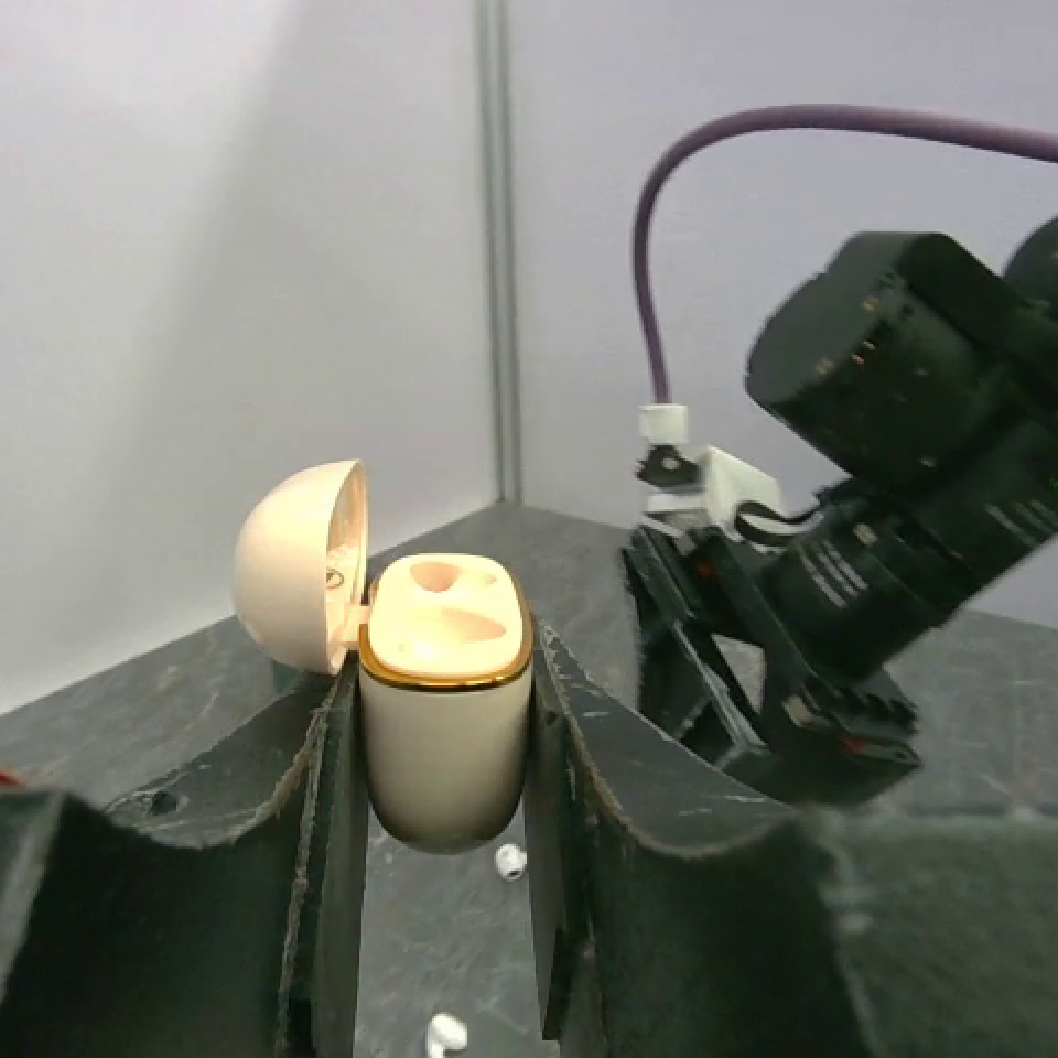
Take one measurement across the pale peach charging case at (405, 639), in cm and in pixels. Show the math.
Physical size: about 5.2 cm
Opposite edges: (291, 476), (517, 800)
Size in the image = sqrt((517 - 291)^2 + (800 - 476)^2) = 395 px
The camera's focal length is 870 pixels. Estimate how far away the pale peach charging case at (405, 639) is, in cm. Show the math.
Distance from the camera = focal length * physical size / size in the image = 870 * 5.2 / 395 = 11.5 cm
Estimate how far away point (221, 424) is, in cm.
79.5
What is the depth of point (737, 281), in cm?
83.3
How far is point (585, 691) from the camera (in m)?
0.112
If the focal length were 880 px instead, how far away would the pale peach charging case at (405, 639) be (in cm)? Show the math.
Distance from the camera = focal length * physical size / size in the image = 880 * 5.2 / 395 = 11.6 cm
